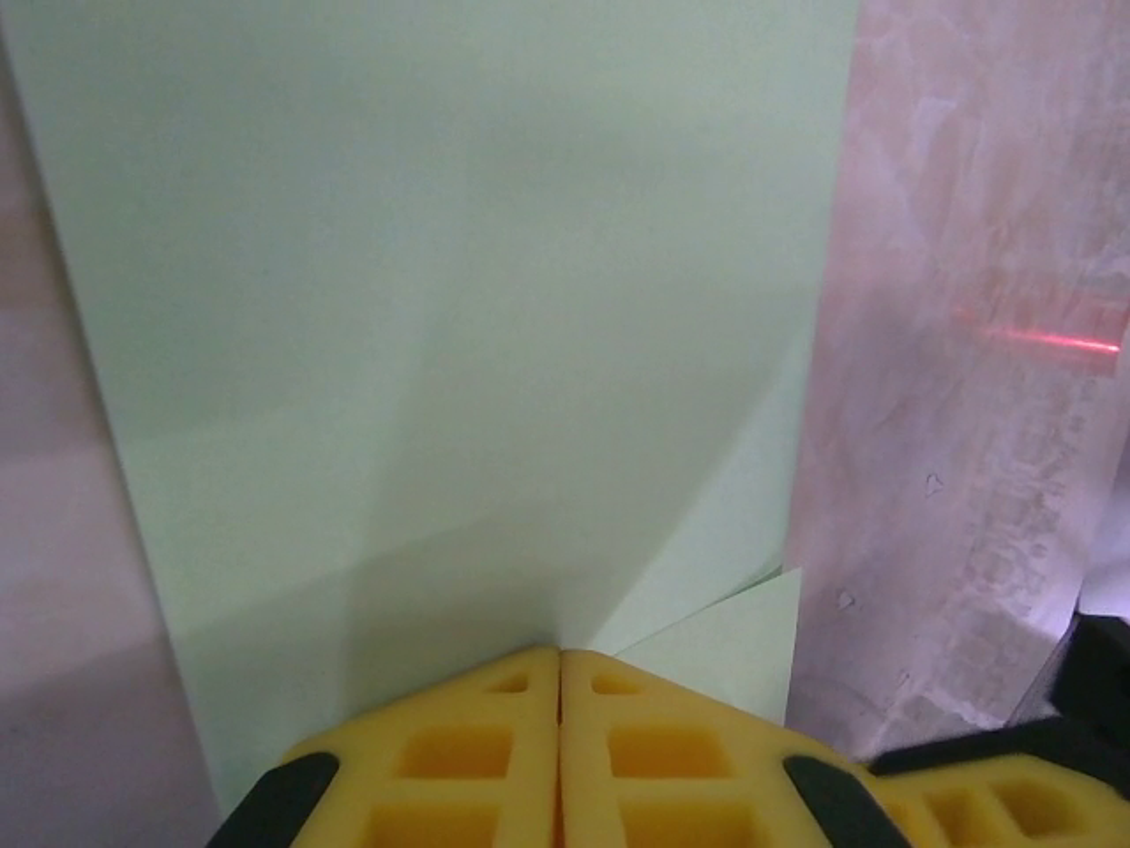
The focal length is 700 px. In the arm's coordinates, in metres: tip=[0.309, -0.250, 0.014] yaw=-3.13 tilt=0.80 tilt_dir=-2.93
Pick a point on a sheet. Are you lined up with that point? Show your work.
Sheet: pixel (442, 318)
Going straight down, the gripper lands at: (548, 676)
Gap right in the image ≈ -0.015 m
Gap up in the image ≈ 0.050 m
Image right, in the arm's axes = (cos(yaw), sin(yaw)) = (cos(-3.13), sin(-3.13)) = (-1.000, -0.012)
Image up, in the arm's axes = (-sin(yaw), cos(yaw)) = (0.012, -1.000)
Move = gap right · image right + gap up · image up = -0.015 · (-1.000, -0.012) + 0.050 · (0.012, -1.000) = (0.016, -0.050) m
New position = tip + move = (0.309, -0.250) + (0.016, -0.050) = (0.325, -0.300) m
Distance to move = √(0.016² + (-0.050)²) = 0.052 m
Lined up (within 0.02 m)? 0.052 ≥ 0.02, so no
